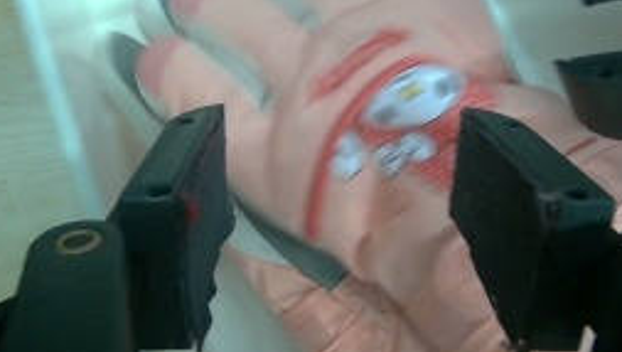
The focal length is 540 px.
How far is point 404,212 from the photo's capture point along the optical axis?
15.0cm

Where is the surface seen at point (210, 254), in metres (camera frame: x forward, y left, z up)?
(0.091, 0.017, -0.013)

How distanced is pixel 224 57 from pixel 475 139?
0.099m

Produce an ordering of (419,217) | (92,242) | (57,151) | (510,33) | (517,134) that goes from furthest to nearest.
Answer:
(510,33), (57,151), (419,217), (517,134), (92,242)

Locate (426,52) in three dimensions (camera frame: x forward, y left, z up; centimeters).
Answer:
(15.1, -3.3, 3.5)

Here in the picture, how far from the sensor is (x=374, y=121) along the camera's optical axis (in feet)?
0.491

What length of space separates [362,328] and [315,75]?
81mm

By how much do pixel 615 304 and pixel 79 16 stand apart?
0.790 ft

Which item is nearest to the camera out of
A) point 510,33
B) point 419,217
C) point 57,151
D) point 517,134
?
point 517,134

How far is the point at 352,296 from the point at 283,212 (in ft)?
0.124

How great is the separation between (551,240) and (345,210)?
8.4 cm

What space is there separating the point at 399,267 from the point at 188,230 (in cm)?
8.7

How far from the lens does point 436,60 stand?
150 mm

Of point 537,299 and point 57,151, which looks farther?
point 57,151

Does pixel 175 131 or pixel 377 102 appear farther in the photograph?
pixel 377 102

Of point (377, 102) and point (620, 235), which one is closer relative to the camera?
point (620, 235)

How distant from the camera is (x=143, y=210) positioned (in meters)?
0.073

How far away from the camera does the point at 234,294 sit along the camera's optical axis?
232mm

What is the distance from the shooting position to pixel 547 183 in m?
0.076

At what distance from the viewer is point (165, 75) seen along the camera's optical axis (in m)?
0.172

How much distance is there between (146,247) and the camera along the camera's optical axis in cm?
7.5

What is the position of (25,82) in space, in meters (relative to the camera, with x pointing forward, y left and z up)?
(0.236, 0.131, 0.043)

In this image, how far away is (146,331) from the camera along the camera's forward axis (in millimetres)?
81
